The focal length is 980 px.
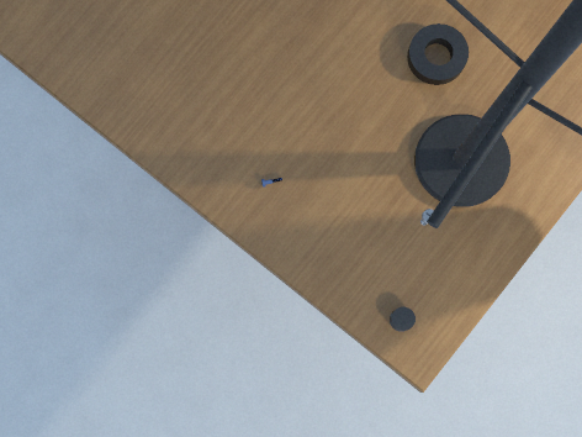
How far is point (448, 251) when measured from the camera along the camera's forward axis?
1.10 m

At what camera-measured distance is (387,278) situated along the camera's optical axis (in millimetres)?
1099

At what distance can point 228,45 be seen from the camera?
3.743 ft

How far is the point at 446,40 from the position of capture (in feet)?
3.69

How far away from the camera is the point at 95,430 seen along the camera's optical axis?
5.512 ft

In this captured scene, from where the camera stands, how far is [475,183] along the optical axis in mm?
1103

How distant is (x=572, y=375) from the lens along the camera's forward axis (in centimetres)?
170.8

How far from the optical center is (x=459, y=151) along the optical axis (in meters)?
1.07

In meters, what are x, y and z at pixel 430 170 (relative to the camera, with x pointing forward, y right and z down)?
(1.105, 0.156, -0.053)

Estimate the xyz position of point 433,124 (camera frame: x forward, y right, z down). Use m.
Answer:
(1.116, 0.160, -0.106)
